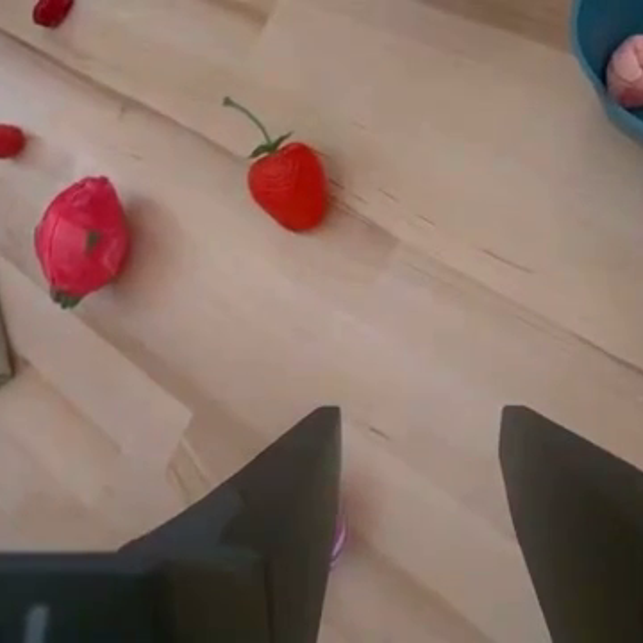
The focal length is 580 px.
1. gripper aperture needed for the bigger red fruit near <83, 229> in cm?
5.0
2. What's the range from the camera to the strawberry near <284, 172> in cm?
27.8
